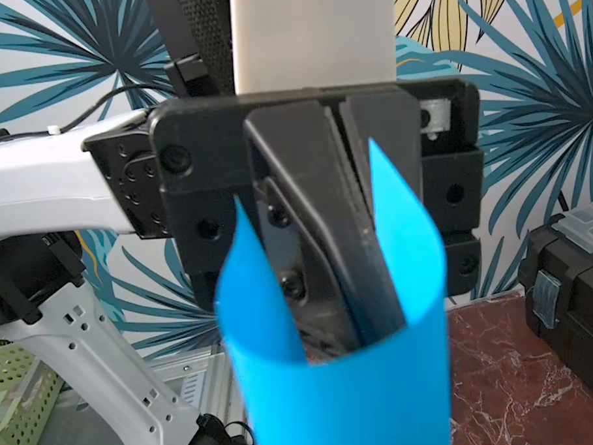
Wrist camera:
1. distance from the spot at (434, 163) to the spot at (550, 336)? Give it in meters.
It comes to 0.589 m.
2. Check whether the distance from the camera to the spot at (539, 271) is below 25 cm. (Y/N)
N
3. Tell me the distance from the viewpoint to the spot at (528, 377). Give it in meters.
The spot at (528, 377) sits about 0.584 m away.
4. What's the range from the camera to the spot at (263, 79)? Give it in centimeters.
Close to 14.0 cm.
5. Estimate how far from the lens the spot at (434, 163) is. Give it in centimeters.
It's about 14.3 cm away.
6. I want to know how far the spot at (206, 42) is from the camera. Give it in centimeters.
Looks like 20.1 cm.
